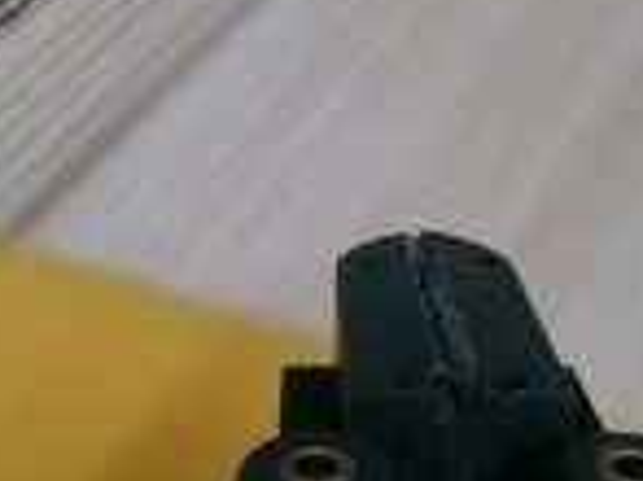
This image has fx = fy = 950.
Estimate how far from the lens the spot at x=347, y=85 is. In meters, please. ~0.203 m
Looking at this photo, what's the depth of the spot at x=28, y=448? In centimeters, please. ~15.8 cm
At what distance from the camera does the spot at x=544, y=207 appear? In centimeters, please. ~19.3 cm
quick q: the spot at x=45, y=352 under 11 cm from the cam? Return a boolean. False
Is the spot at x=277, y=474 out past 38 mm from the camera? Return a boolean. True
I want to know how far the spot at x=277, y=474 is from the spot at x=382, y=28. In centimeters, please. ~15.7 cm
